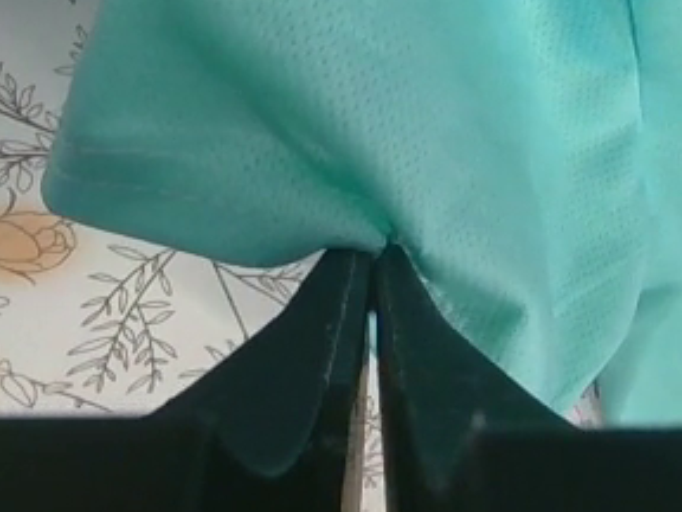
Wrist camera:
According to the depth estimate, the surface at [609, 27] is 16.9 cm from the camera.
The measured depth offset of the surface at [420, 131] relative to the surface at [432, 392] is 5.5 cm.
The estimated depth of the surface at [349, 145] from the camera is 13.6 cm.
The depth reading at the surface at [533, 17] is 15.8 cm.
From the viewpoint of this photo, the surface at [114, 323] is 21.1 cm away.
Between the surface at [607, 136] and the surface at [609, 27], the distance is 2.3 cm.
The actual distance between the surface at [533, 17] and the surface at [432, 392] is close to 9.2 cm.
